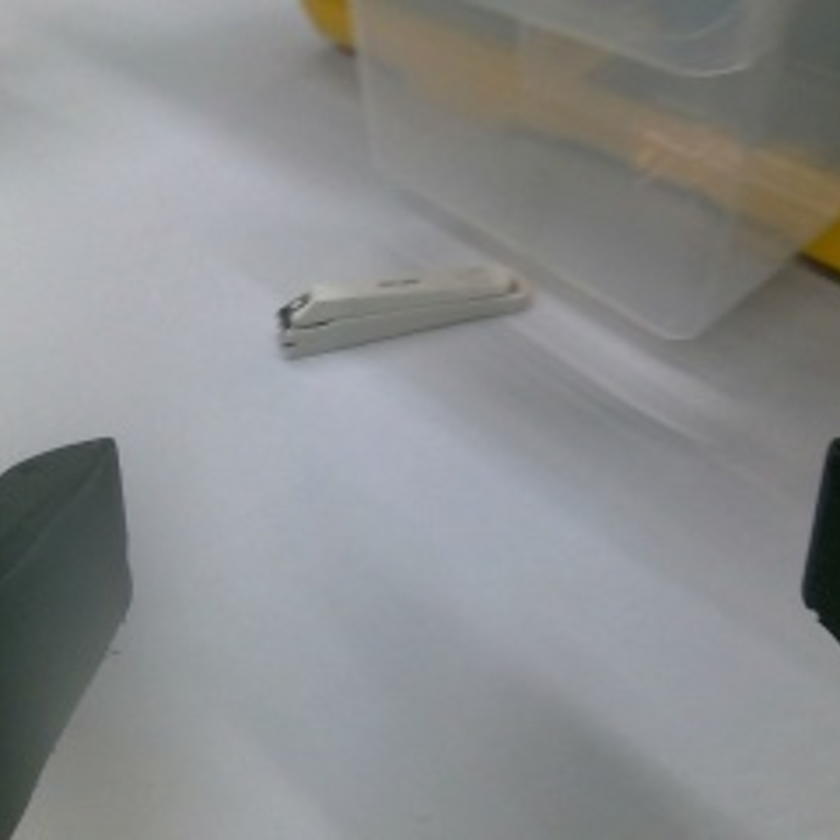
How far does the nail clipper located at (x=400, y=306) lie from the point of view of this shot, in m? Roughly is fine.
0.21 m

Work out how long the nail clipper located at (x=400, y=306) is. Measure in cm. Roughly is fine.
7 cm

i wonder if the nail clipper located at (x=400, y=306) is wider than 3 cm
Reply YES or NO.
NO

